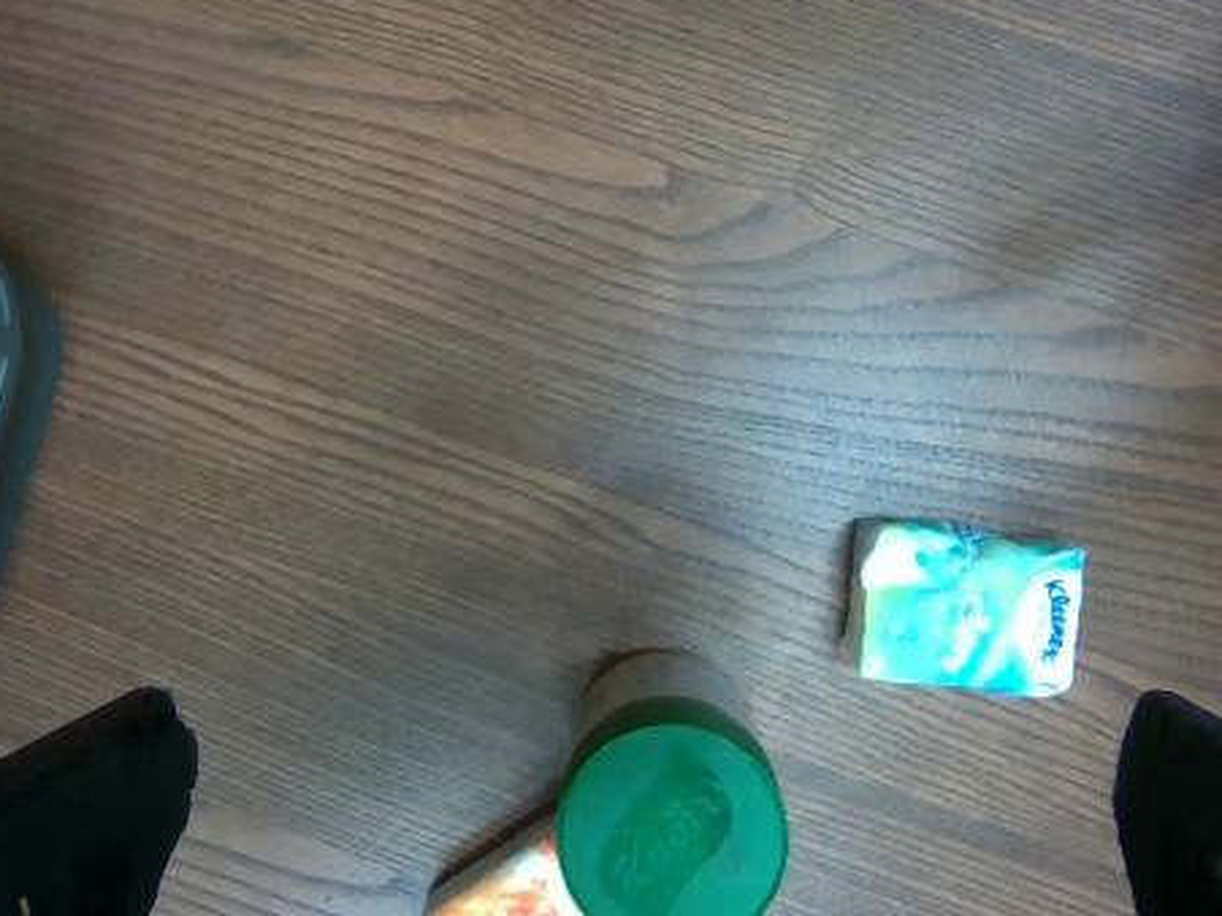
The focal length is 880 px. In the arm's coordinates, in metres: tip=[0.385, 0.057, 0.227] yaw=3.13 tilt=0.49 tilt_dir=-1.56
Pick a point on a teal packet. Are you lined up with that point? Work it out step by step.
Teal packet: pixel (968, 600)
Spot straight below the gripper: (622, 541)
Error right in the image ≈ 0.117 m
Error up in the image ≈ -0.016 m
Image right, in the arm's axes = (cos(yaw), sin(yaw)) = (cos(3.13), sin(3.13)) = (-1.000, 0.012)
Image up, in the arm's axes = (-sin(yaw), cos(yaw)) = (-0.012, -1.000)
Move = error right × image right + error up × image up = 0.117 × (-1.000, 0.012) + (-0.016) × (-0.012, -1.000) = (-0.117, 0.017) m
Target = tip + move = (0.385, 0.057) + (-0.117, 0.017) = (0.268, 0.074) m
Distance to move = √((-0.117)² + 0.017²) = 0.118 m
Lined up (within 0.02 m)? 0.118 ≥ 0.02, so no
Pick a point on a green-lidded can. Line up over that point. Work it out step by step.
Green-lidded can: pixel (673, 825)
Spot straight below the gripper: (622, 541)
Error right in the image ≈ 0.016 m
Error up in the image ≈ -0.069 m
Image right, in the arm's axes = (cos(yaw), sin(yaw)) = (cos(3.13), sin(3.13)) = (-1.000, 0.012)
Image up, in the arm's axes = (-sin(yaw), cos(yaw)) = (-0.012, -1.000)
Move = error right × image right + error up × image up = 0.016 × (-1.000, 0.012) + (-0.069) × (-0.012, -1.000) = (-0.015, 0.069) m
Target = tip + move = (0.385, 0.057) + (-0.015, 0.069) = (0.370, 0.126) m
Distance to move = √((-0.015)² + 0.069²) = 0.071 m
Lined up before moving (within 0.02 m)? 0.071 ≥ 0.02, so no
